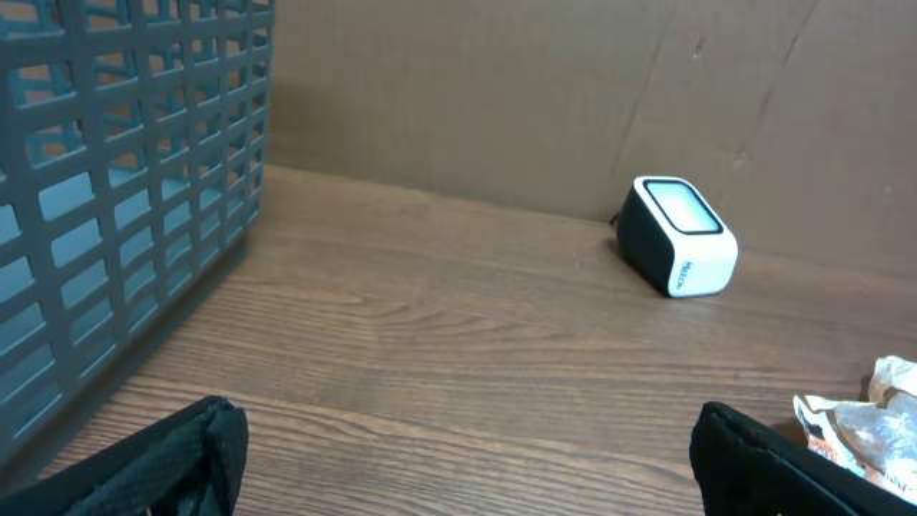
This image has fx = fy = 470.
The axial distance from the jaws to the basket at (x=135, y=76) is 160 mm.
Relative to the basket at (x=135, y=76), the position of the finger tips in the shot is lower.
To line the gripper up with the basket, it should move 152 mm to the left and 54 mm up.
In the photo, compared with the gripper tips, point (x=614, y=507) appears lower.
